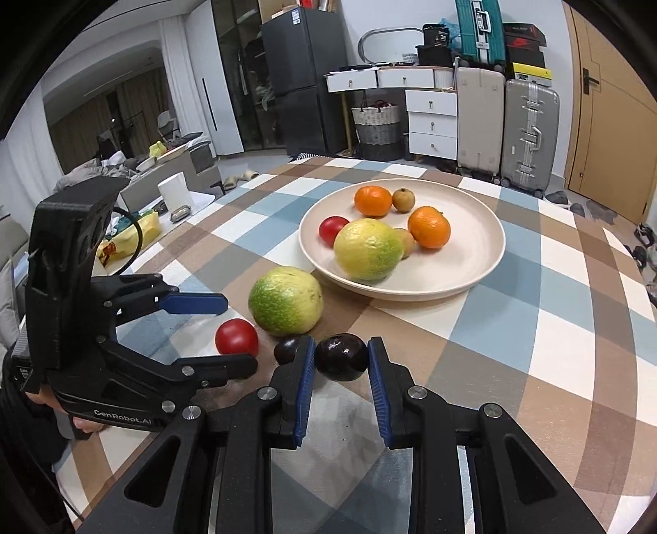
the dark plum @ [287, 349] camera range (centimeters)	14.8
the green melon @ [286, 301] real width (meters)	0.051
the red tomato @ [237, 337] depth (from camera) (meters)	0.150
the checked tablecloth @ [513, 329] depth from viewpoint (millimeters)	157
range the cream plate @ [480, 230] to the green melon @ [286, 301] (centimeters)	20.9
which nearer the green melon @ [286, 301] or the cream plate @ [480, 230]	green melon
